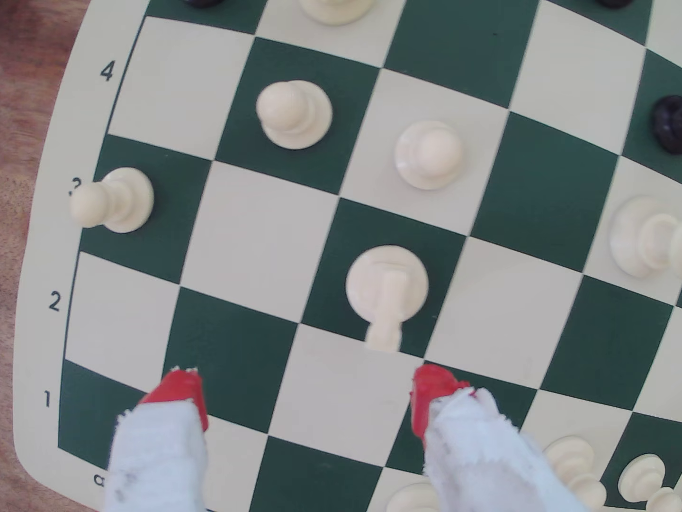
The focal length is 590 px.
1. What's the distance from my viewpoint to the spot at pixel <34, 324>?
(1) 6.7 inches (2) 11.3 inches
1
2. For this image, determine the depth of the spot at pixel <154, 90>.
(1) 6.2 inches (2) 2.0 inches (3) 3.5 inches
1
3. In three-dimensional space, how far apart are the spot at pixel <154, 90> and the spot at pixel <395, 342>?
(1) 1.8 inches (2) 3.9 inches (3) 2.6 inches
2
4. Which has the larger distance to the camera, the spot at pixel <395, 342> or the spot at pixel <318, 261>?
(1) the spot at pixel <318, 261> (2) the spot at pixel <395, 342>
1
5. distance camera the spot at pixel <96, 32>
(1) 6.0 inches (2) 9.3 inches (3) 3.9 inches
1
6. Distance from the spot at pixel <629, 76> to the spot at pixel <175, 353>?
(1) 6.3 inches (2) 10.5 inches
1
